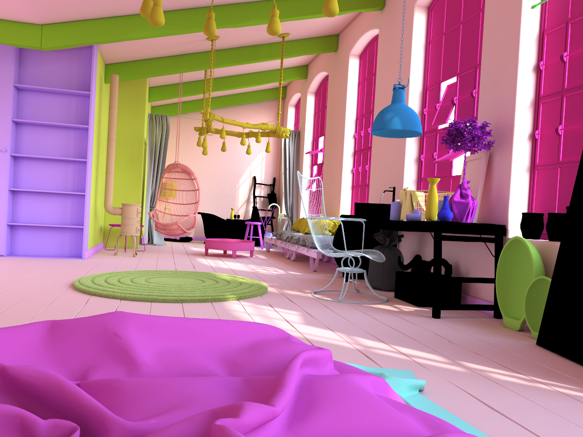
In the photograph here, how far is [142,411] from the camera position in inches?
38.2

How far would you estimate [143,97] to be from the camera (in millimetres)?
9315

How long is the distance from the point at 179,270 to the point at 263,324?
5.02m

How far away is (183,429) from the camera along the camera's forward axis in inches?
31.0

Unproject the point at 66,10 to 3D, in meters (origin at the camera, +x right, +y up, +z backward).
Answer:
(-2.62, 2.49, -5.89)

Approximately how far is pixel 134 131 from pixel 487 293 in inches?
276

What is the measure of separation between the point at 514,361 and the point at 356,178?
5.80 m

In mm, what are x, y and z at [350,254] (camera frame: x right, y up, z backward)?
(570, -290, -4833)

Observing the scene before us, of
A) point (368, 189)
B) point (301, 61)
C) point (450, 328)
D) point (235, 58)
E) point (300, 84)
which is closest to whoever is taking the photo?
point (450, 328)

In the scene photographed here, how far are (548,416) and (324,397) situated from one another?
1.52 m

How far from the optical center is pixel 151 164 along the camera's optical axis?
10.7 meters

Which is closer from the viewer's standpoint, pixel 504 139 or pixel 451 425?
pixel 451 425

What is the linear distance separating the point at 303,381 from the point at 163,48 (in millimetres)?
7767

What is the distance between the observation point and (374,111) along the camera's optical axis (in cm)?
739

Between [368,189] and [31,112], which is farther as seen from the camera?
[368,189]

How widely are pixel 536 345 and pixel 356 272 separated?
73.5 inches

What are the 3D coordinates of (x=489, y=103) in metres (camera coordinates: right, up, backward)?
(1.86, 1.14, -4.75)

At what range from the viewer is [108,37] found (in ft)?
20.8

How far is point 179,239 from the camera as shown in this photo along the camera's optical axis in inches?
471

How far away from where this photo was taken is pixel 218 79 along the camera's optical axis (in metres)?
10.7

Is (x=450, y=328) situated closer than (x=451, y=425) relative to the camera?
No

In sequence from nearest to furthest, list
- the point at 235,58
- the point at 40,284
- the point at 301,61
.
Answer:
1. the point at 40,284
2. the point at 235,58
3. the point at 301,61

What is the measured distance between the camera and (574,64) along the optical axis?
159 inches
